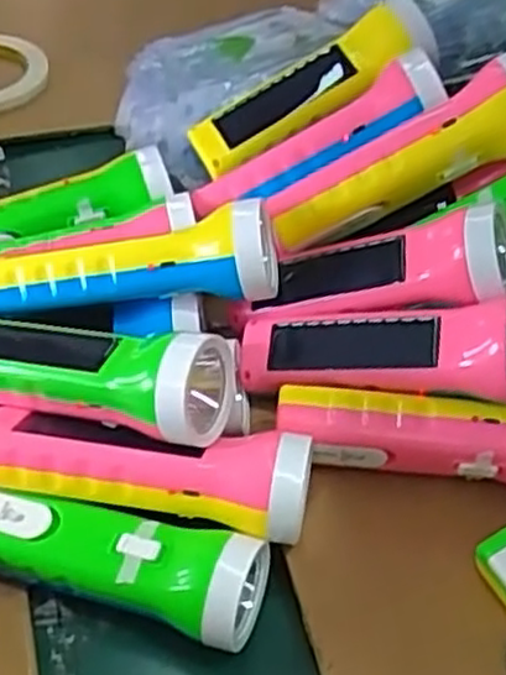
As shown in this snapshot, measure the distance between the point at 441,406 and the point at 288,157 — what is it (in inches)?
6.79

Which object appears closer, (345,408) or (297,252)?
(345,408)

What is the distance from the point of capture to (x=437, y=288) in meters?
0.444

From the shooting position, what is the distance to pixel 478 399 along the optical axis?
16.95 inches

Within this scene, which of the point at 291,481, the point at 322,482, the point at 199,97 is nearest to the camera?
the point at 291,481

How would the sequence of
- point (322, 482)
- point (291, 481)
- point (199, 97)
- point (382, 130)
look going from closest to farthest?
point (291, 481)
point (322, 482)
point (382, 130)
point (199, 97)

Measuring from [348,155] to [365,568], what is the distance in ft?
0.732

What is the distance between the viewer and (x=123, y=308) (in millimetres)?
484

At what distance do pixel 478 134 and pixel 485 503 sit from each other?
192mm

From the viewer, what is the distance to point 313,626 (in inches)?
15.43

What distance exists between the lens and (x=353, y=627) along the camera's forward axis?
15.44 inches

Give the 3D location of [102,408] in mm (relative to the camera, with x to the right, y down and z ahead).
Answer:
(-72, 34, 411)

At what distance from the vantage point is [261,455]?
1.332 ft

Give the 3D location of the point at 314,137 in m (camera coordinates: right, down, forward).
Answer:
(0.035, -0.112, 0.500)

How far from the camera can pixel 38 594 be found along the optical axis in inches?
16.13

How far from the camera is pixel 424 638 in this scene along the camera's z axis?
0.387 meters

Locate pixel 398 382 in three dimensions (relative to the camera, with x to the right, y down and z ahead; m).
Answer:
(0.074, 0.023, 0.436)

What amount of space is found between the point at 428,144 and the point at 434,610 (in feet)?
0.789

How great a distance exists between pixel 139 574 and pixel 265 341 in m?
0.146

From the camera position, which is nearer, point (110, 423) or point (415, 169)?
point (110, 423)

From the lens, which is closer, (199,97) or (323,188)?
(323,188)

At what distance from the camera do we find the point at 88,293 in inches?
18.77

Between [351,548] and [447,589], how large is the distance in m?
0.050
